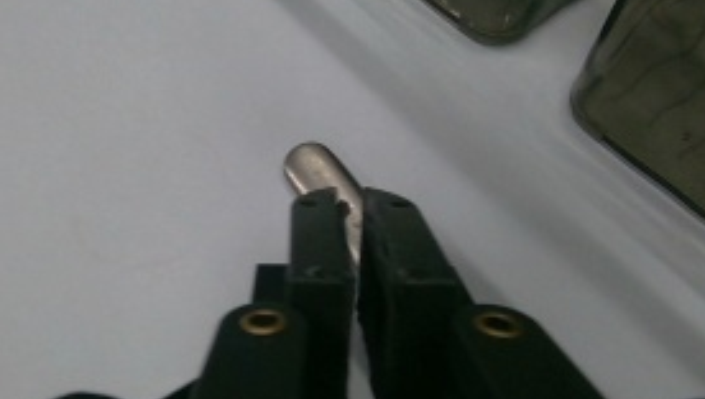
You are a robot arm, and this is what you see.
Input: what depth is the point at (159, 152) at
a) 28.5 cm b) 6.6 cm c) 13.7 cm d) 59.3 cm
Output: c)
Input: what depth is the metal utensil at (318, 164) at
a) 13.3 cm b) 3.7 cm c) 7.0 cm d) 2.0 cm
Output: a)
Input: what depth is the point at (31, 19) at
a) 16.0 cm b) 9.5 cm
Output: a)
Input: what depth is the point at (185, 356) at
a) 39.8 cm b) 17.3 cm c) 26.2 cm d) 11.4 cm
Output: d)
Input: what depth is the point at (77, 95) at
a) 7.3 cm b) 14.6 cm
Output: b)
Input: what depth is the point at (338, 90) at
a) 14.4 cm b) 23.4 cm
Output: a)
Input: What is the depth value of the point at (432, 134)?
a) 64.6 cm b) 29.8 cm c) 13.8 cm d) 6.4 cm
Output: c)
